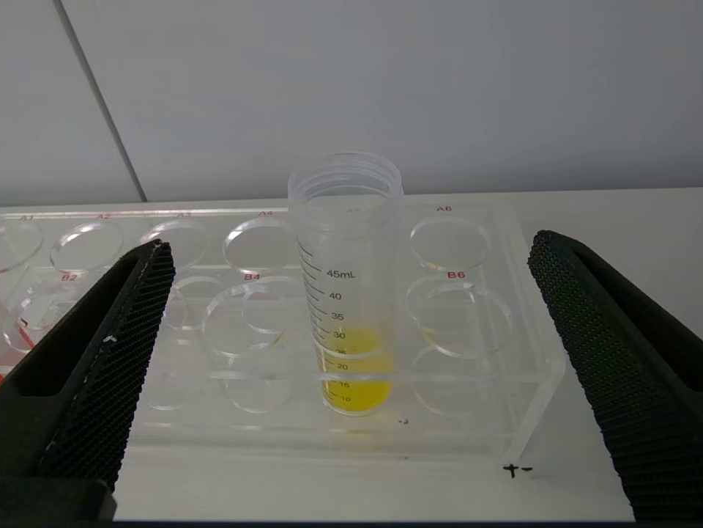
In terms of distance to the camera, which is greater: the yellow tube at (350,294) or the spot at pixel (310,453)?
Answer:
the spot at pixel (310,453)
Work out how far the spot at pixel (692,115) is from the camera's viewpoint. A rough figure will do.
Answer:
30 centimetres
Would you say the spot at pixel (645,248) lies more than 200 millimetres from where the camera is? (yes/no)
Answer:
yes
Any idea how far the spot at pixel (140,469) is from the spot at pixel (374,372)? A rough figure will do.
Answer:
12 centimetres
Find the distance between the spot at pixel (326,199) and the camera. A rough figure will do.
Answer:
12 centimetres
